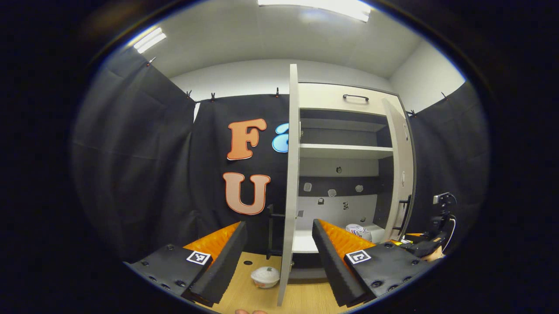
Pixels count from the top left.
the spot at pixel (285, 107) depth: 1015 millimetres
depth at the spot at pixel (348, 249): 72 millimetres
real distance the spot at pixel (227, 120) to the spot at pixel (382, 160): 1145 millimetres
the spot at pixel (382, 160) depth (from camera): 685 millimetres
